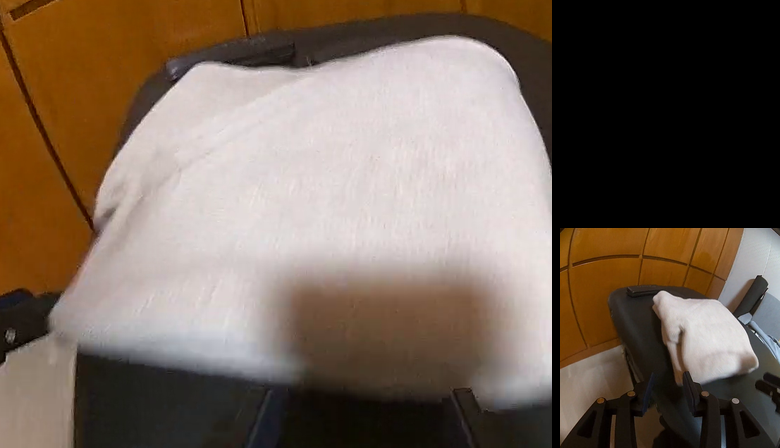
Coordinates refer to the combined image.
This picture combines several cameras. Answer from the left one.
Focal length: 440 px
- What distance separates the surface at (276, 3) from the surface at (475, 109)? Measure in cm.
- 50 centimeters.
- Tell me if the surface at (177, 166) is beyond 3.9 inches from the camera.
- Yep.
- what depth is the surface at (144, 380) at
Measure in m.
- 0.17 meters.
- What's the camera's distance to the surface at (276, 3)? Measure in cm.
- 63 centimeters.
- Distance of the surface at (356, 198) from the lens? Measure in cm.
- 20 centimeters.
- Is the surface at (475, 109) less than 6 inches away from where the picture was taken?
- Nope.
